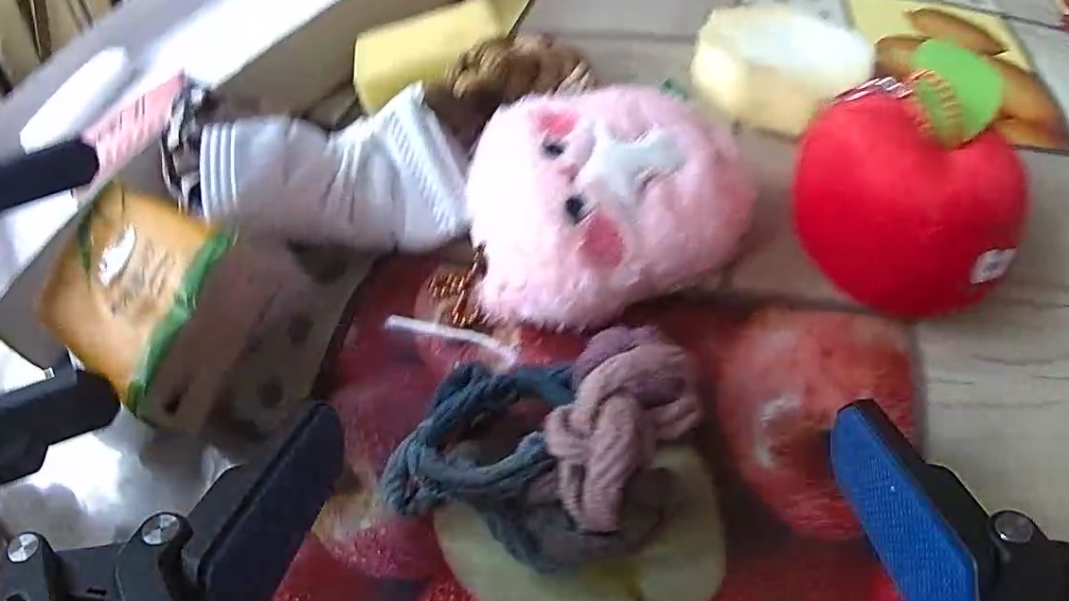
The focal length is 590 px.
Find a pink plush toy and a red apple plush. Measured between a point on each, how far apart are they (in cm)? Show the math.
Pink plush toy: pixel (601, 202), depth ≈ 13.1 cm
Red apple plush: pixel (912, 222), depth ≈ 12.0 cm
Offset across the image ≈ 7.2 cm
Depth offset = 13.1 - 12.0 = 1.1 cm
Distance = sqrt(offset across the image^2 + depth offset^2) = sqrt(7.2^2 + 1.1^2) = 7.3 cm
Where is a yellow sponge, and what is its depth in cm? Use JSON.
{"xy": [417, 47], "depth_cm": 20.3}
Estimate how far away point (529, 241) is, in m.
0.132
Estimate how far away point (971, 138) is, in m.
0.124
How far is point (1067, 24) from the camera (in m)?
0.239
